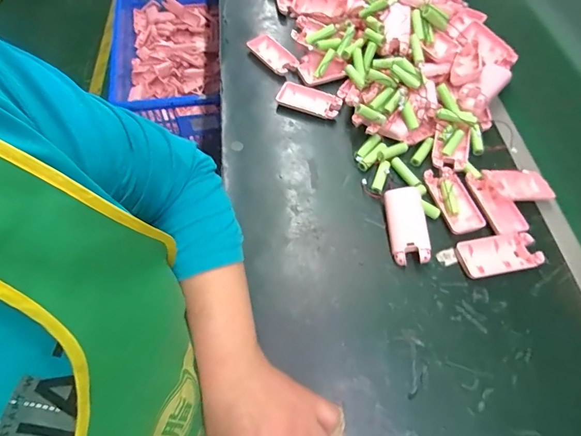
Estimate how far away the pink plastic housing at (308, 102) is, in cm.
56.9
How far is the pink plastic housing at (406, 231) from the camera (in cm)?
45.7
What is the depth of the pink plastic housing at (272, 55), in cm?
62.2
